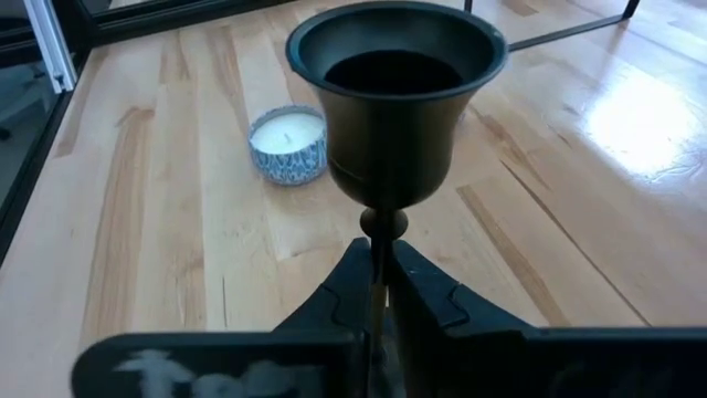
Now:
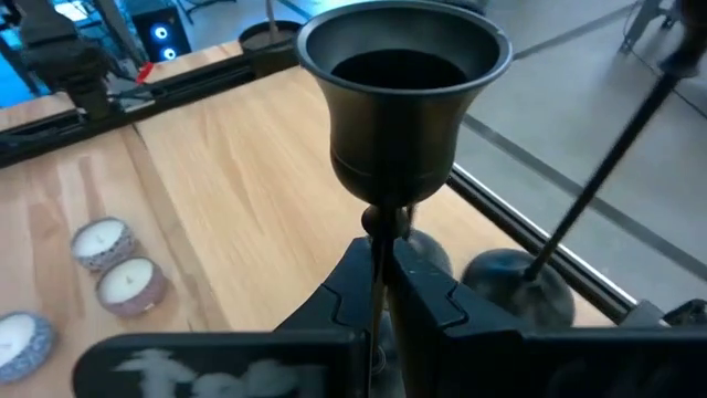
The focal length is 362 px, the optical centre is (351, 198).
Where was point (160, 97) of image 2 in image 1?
out of view
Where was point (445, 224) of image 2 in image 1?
out of view
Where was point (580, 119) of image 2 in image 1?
out of view
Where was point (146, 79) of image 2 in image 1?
out of view
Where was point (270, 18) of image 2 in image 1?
out of view
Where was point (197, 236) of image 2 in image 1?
out of view
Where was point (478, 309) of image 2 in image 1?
on the gripper
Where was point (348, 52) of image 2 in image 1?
moved
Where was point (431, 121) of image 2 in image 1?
on the gripper
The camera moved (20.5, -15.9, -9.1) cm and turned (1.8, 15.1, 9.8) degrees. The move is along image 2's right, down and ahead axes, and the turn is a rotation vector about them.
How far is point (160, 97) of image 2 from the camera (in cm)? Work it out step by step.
Match in image 1: out of view, so can't triangulate
Estimated depth ≈ 61.5 cm
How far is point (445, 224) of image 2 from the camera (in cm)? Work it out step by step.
Match in image 1: out of view, so can't triangulate
Estimated depth ≈ 27.3 cm
